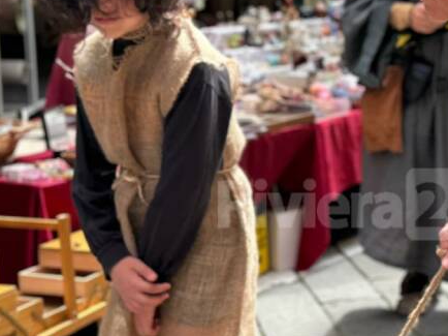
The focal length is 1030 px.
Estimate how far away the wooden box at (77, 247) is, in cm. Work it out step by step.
Edge pixels: (38, 265), (100, 265)
True size ≈ 23.0 cm
Size in pixels = 100 − 38 = 62 px
Distance = focal length × true size ÷ size in pixels = 1030 × 23.0 ÷ 62 = 382.1 cm
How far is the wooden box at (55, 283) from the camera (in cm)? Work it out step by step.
Edge pixels: (18, 279), (105, 287)
True size ≈ 31.5 cm
Size in pixels = √((105 − 18)² + (287 − 279)²) = 87 px
Distance = focal length × true size ÷ size in pixels = 1030 × 31.5 ÷ 87 = 372.9 cm
